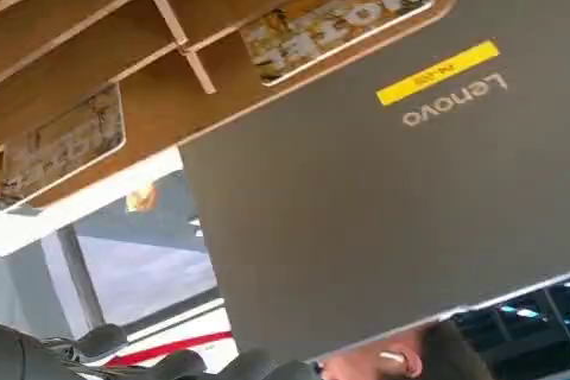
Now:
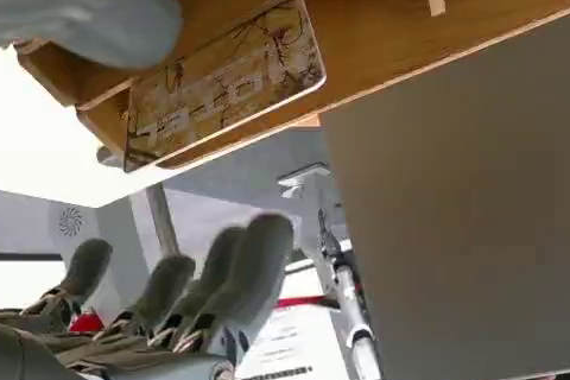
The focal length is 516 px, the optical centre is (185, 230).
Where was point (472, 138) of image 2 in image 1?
[294, 172]
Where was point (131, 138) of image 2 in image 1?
[4, 186]
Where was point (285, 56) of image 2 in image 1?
[104, 126]
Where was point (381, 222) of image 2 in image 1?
[233, 243]
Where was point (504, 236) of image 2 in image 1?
[319, 245]
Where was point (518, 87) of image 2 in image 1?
[323, 131]
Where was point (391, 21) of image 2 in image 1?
[185, 97]
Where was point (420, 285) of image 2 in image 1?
[263, 289]
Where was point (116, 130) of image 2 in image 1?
out of view
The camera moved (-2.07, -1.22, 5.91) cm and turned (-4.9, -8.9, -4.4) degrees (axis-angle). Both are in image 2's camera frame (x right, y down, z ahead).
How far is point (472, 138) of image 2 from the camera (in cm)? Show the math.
Same point in image 1: (294, 172)
Lens distortion: small
Corrected for the turn = (294, 172) rotated by (4.9, 8.9, 4.4) degrees = (390, 135)
Shift in x = 390 - 472 = -82 px
Pixels from centre = 390 - 185 = 205 px
Depth = (focal length * move right - pixels from centre * move ahead) / shift = (516 * (-2.07) - 205 * 5.91) / (-82) = (-1068.12 - 1211.55) / (-82) = -2279.67 / (-82) = 27.8 cm
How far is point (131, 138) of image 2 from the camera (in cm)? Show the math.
Same point in image 1: (4, 186)
Lens distortion: small
Corrected for the turn = (4, 186) rotated by (4.9, 8.9, 4.4) degrees = (94, 133)
Shift in x = 94 - 131 = -37 px
Pixels from centre = 94 - 185 = -91 px
Depth = (focal length * move right - pixels from centre * move ahead) / shift = (516 * (-2.07) - (-91) * 5.91) / (-37) = (-1068.12 - (-537.81)) / (-37) = -530.31 / (-37) = 14.3 cm
